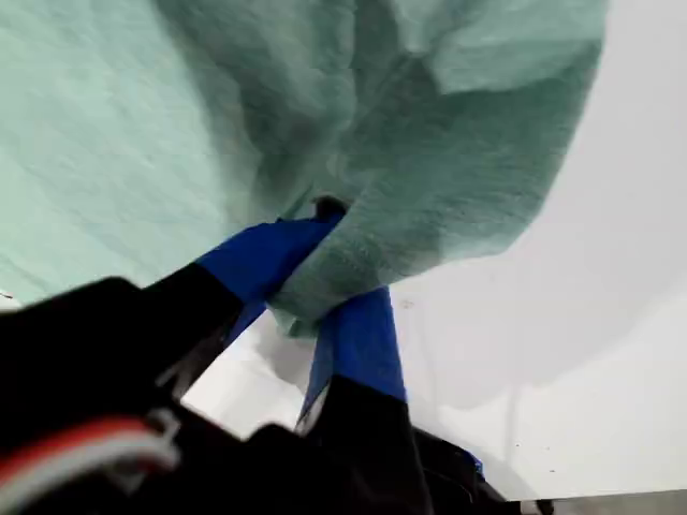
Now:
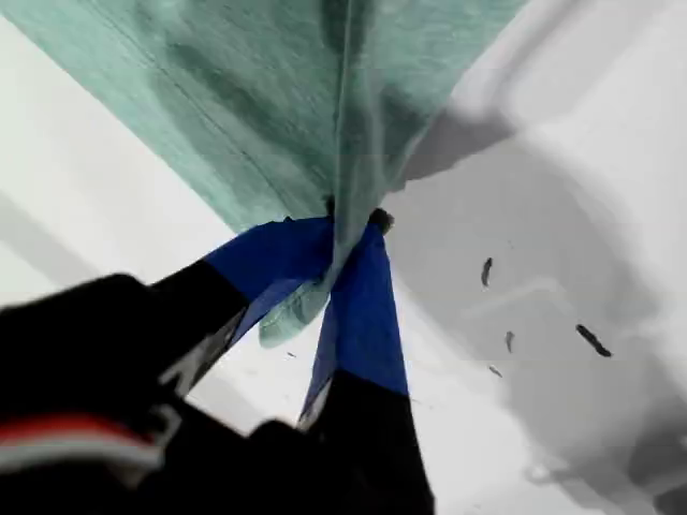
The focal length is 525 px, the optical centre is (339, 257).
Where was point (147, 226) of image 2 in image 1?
out of view
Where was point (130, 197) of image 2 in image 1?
out of view
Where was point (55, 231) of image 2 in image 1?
out of view
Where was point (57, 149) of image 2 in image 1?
out of view
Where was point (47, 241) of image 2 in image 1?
out of view
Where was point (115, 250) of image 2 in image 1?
out of view
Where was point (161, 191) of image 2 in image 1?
out of view
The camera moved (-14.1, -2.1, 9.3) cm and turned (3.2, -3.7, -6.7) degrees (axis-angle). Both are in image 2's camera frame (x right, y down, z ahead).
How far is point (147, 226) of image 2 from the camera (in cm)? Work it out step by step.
In image 1: out of view, so can't triangulate
Depth: about 21.8 cm
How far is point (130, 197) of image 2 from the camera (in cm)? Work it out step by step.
In image 1: out of view, so can't triangulate
Depth: about 21.0 cm
